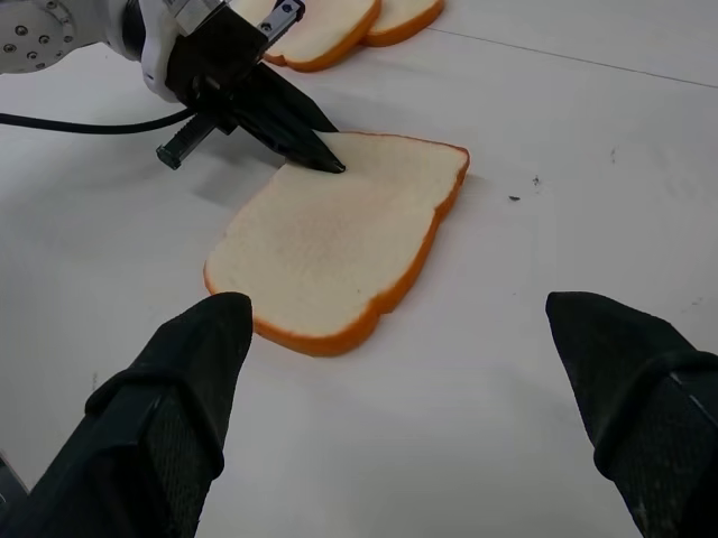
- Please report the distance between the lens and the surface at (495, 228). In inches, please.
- 9 in
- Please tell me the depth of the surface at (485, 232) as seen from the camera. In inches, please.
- 9 in
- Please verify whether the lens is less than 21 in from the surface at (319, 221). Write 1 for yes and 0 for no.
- 1
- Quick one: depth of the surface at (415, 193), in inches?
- 9 in
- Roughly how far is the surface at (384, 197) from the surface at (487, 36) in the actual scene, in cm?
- 19 cm
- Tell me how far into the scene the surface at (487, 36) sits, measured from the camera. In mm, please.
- 339 mm
